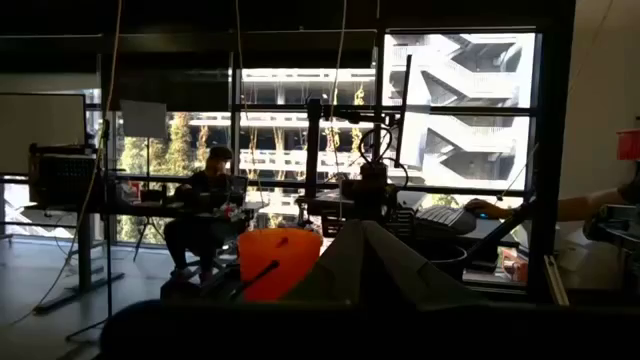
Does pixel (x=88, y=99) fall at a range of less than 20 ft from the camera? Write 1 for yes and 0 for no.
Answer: 1
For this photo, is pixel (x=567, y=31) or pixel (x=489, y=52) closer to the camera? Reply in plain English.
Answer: Pixel (x=567, y=31), I think.
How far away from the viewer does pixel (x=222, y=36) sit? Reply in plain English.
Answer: Around 10.2 ft.
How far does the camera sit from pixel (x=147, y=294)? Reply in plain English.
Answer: I'd say 8.4 ft.
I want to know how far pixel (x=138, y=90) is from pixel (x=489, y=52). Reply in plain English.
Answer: The distance is about 11.7 ft.
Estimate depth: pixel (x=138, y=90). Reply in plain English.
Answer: The camera is 11.1 ft from pixel (x=138, y=90).
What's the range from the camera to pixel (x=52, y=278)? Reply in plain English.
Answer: It's roughly 9.1 ft from the lens.
